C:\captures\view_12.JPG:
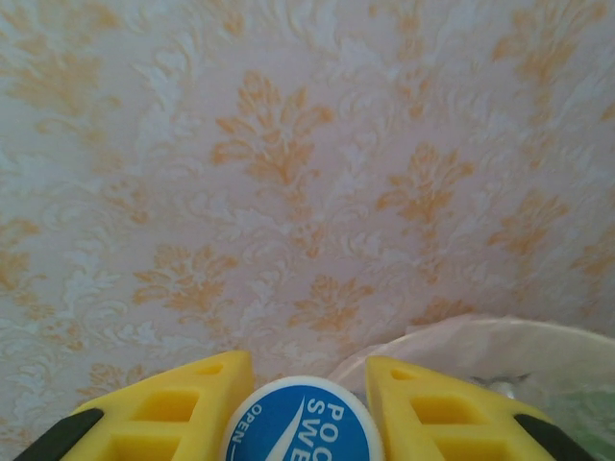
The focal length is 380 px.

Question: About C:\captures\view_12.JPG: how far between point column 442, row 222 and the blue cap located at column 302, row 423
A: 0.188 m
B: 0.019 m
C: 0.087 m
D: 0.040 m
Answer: A

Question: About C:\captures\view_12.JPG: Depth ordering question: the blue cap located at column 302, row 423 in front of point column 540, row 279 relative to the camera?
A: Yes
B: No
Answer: A

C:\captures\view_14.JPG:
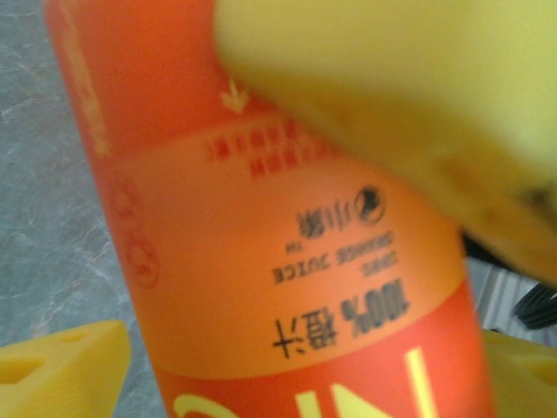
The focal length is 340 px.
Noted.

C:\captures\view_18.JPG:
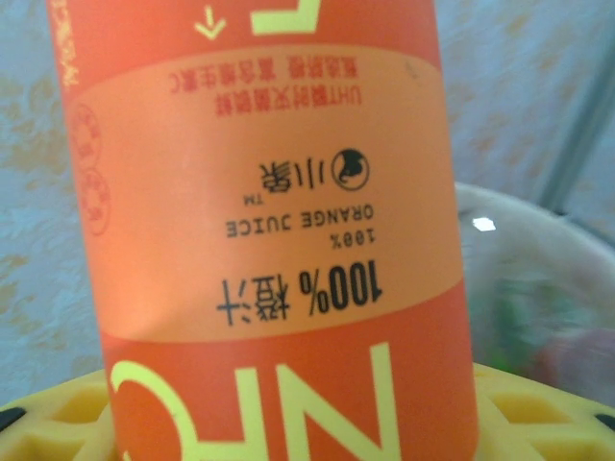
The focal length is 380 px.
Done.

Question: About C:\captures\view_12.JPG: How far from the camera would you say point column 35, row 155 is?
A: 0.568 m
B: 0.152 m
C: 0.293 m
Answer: B

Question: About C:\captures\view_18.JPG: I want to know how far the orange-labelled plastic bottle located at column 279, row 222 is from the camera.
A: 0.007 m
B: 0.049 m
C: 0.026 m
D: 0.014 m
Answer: B

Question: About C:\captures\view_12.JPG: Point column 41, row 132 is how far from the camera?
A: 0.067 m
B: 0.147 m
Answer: B

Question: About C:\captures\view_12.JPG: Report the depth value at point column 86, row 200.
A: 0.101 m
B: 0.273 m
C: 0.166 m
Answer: C

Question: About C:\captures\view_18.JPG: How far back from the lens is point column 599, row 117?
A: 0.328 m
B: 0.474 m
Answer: B

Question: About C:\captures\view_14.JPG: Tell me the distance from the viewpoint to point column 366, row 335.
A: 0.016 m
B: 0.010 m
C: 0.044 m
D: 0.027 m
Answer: C

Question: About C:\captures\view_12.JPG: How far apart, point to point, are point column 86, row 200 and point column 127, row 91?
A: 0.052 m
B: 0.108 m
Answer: A

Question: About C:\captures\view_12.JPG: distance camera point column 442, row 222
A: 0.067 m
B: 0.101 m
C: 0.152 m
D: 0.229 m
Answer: D

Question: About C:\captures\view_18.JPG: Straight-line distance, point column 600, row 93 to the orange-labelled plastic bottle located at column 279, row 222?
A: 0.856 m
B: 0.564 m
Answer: B

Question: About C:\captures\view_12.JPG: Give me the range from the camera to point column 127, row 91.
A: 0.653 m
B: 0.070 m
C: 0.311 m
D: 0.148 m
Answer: D

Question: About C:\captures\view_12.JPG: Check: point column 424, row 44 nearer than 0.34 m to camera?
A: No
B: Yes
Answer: B

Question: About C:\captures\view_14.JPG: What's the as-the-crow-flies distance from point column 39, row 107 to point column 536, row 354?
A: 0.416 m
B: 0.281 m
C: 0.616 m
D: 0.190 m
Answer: A

